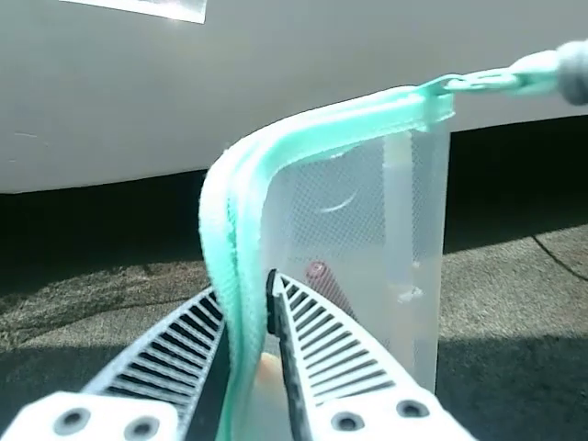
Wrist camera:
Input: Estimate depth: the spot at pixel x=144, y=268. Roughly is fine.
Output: 327 millimeters
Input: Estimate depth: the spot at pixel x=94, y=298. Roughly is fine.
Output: 320 millimeters
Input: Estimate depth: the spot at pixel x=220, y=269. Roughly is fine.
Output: 109 millimeters
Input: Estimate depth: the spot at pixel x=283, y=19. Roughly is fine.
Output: 275 millimeters
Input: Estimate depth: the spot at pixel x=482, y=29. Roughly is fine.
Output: 288 millimeters
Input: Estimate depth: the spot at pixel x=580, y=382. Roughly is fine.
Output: 241 millimeters
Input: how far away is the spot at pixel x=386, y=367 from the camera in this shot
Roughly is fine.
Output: 83 millimeters
